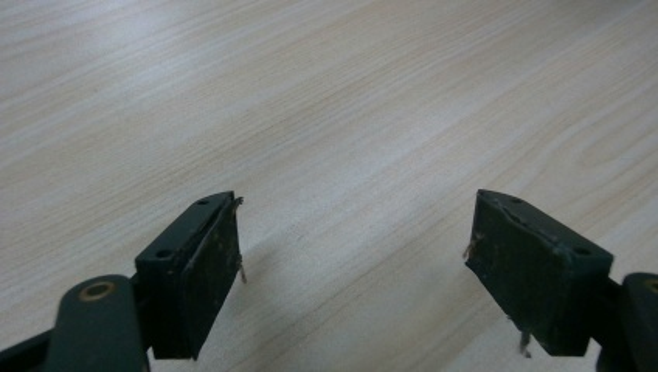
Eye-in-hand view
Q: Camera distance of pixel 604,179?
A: About 13.3 centimeters.
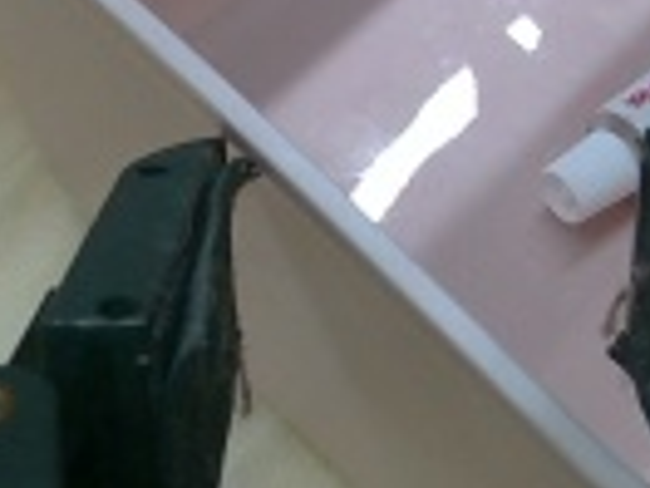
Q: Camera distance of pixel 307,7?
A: About 24.3 centimeters.
